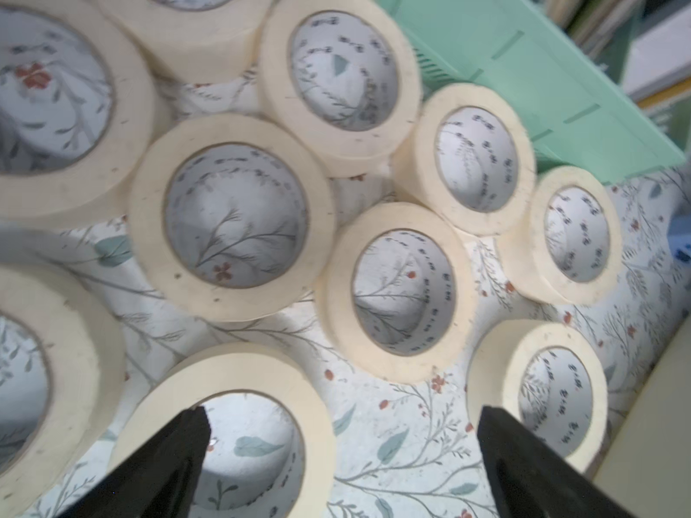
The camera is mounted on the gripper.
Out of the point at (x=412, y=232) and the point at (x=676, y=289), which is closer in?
the point at (x=412, y=232)
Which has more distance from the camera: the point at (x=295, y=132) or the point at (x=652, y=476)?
the point at (x=652, y=476)
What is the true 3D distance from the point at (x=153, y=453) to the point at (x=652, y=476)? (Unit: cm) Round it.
37 centimeters
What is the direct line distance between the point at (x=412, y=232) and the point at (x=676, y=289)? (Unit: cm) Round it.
38 centimeters
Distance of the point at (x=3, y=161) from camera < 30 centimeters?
yes
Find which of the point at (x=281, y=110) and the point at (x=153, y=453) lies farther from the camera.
the point at (x=281, y=110)
